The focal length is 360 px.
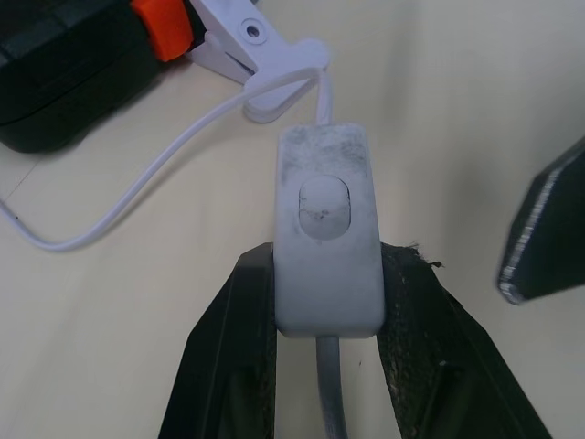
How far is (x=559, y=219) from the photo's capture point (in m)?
0.069

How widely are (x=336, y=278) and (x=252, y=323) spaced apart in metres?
0.022

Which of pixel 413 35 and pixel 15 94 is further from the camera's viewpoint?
pixel 413 35

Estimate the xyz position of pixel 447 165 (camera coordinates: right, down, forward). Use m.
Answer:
(0.088, -0.031, 0.205)

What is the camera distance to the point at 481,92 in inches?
9.16

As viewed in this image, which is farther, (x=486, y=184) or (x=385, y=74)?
(x=385, y=74)

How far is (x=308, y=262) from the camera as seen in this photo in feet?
0.259

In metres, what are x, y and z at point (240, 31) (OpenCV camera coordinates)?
(-0.032, -0.117, 0.221)

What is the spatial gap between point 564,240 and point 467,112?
0.179 meters

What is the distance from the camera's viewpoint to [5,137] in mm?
196

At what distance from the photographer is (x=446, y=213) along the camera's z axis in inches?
7.42

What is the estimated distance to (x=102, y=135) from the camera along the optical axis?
24.1cm

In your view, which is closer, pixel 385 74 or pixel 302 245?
pixel 302 245

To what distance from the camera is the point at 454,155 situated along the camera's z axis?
20.8 centimetres

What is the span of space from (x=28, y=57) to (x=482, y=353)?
0.222m

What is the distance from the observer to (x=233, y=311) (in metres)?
0.068
